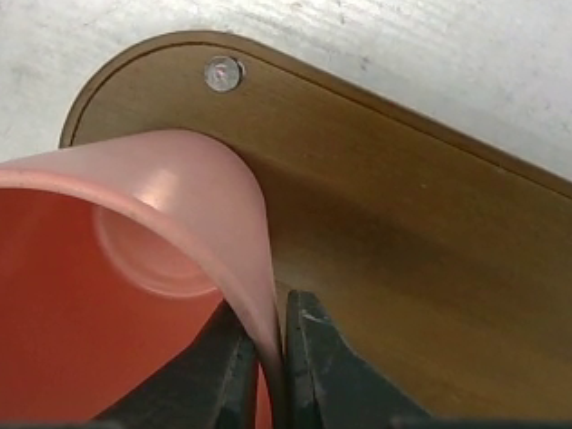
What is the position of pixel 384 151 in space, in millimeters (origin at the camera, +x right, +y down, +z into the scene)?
(32, -21, 234)

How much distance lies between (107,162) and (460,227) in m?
0.130

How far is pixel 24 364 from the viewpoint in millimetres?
174

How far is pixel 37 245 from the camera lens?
0.188 metres

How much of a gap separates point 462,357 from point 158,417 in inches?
7.42

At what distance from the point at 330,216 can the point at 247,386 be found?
14.7 centimetres

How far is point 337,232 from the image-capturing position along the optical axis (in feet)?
0.795

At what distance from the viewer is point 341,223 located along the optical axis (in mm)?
242

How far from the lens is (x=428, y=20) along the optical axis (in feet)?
0.815

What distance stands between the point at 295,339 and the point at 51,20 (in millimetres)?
192

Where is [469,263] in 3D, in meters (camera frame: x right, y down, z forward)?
(0.062, 0.017, 0.241)

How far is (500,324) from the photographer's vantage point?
0.246 meters

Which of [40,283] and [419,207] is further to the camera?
[419,207]

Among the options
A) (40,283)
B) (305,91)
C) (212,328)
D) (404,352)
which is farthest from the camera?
(404,352)

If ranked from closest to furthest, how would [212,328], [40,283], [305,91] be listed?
1. [212,328]
2. [40,283]
3. [305,91]

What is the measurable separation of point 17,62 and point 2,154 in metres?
0.036

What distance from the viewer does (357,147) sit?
23.5cm

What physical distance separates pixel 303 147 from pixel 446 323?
0.258ft

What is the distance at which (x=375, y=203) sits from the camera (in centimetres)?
23.9

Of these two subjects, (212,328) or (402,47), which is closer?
(212,328)

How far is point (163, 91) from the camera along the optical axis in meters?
0.234

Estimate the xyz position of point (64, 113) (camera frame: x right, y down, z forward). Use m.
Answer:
(-0.083, -0.038, 0.266)

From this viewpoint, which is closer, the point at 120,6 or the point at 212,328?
the point at 212,328
